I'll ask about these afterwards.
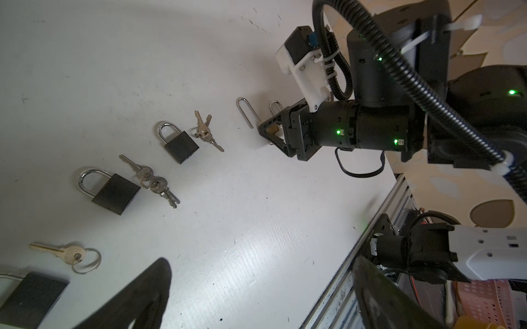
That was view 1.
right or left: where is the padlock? Left
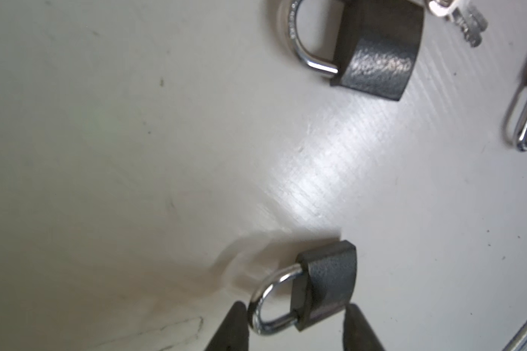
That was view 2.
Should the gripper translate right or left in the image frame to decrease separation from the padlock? Right
